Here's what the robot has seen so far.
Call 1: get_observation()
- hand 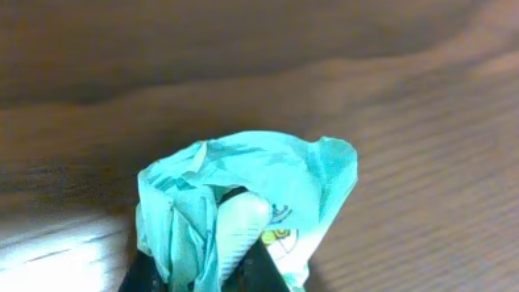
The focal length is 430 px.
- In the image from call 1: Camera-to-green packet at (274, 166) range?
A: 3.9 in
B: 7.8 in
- A: 3.9 in
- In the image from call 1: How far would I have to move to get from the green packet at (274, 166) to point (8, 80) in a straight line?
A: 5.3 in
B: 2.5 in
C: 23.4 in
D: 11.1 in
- B: 2.5 in
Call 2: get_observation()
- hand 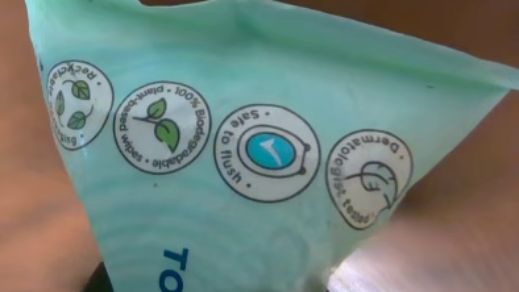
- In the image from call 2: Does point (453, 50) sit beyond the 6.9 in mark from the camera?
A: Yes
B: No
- B: No
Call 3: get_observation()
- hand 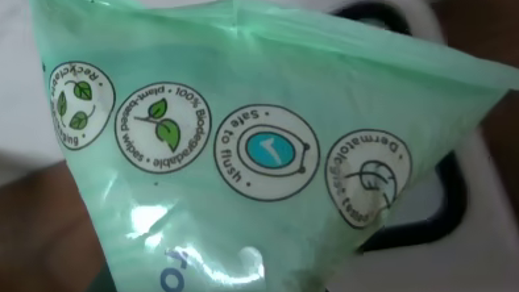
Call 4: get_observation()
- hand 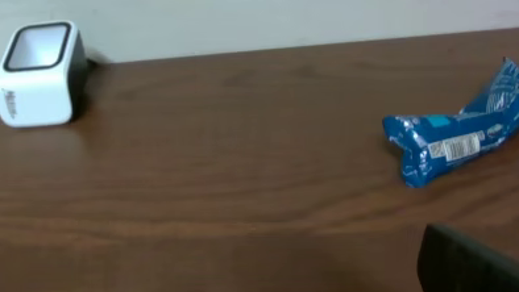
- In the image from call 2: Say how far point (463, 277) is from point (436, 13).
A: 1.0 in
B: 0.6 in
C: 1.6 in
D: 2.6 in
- D: 2.6 in
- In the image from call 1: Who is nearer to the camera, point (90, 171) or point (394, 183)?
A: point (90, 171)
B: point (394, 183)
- A: point (90, 171)
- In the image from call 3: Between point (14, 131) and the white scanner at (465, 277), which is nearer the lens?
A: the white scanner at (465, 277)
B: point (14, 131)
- A: the white scanner at (465, 277)
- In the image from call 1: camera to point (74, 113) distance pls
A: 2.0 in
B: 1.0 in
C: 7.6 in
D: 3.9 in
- D: 3.9 in
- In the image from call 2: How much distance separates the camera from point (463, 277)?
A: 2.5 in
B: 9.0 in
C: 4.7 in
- C: 4.7 in
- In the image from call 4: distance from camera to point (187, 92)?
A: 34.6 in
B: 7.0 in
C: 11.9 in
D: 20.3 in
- D: 20.3 in
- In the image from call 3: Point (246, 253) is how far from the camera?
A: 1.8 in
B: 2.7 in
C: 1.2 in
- B: 2.7 in
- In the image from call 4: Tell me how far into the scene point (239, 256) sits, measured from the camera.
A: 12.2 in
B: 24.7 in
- A: 12.2 in
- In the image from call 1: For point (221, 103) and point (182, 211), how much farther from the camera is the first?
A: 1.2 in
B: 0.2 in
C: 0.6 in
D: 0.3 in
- A: 1.2 in
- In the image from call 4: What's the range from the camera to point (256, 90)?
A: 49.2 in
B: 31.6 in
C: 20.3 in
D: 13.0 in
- C: 20.3 in
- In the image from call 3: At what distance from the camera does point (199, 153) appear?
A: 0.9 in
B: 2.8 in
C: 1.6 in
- B: 2.8 in
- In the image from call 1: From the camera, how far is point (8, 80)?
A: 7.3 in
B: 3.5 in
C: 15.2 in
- B: 3.5 in
